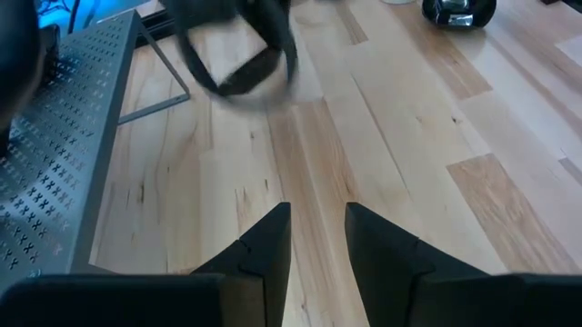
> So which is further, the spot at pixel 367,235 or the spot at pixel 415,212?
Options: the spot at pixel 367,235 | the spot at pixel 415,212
the spot at pixel 415,212
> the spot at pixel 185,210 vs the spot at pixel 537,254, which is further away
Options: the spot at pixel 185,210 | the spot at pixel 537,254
the spot at pixel 185,210
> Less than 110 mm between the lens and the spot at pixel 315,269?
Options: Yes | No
No
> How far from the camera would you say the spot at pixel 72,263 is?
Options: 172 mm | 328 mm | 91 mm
172 mm
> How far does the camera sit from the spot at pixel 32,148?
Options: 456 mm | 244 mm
244 mm
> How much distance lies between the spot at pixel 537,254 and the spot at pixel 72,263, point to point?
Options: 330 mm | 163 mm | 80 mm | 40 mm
330 mm
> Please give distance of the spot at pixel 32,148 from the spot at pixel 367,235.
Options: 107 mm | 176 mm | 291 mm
291 mm
